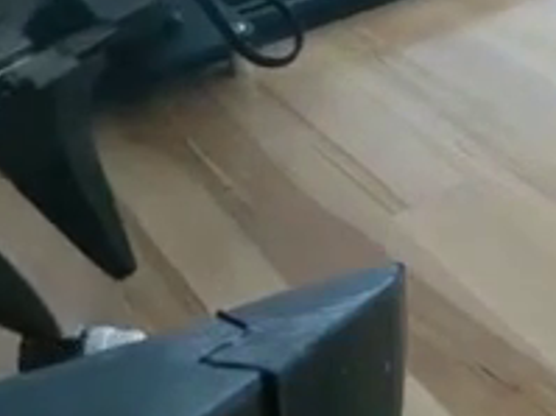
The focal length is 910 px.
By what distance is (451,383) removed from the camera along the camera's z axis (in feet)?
1.083

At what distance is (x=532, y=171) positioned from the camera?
0.419 m

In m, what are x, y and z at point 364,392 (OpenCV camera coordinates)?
(0.008, 0.017, 0.085)

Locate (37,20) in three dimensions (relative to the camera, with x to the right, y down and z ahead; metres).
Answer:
(-0.085, -0.069, 0.350)

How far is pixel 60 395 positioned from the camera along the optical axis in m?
0.066

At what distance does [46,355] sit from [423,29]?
305 mm

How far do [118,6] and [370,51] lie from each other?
201 mm

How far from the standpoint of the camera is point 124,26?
360 mm

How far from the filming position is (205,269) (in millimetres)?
396

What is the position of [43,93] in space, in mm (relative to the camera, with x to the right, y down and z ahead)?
(-79, -41, 336)

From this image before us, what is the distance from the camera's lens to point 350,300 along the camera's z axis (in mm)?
92

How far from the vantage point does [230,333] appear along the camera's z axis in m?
0.080

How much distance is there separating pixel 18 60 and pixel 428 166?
7.43 inches

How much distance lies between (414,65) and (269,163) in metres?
0.115

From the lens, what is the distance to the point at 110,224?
1.148ft

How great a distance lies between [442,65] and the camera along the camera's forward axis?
19.84 inches
